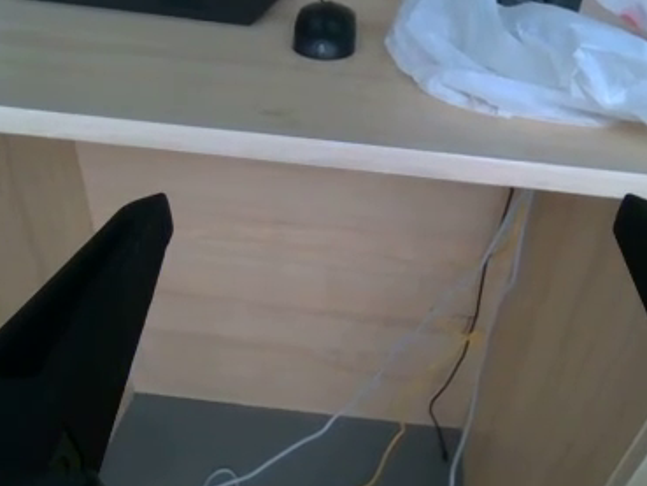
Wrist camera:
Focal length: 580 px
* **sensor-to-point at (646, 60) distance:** 0.32 meters.
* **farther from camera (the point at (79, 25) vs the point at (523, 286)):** The point at (523, 286).
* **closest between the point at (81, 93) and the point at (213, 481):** The point at (81, 93).
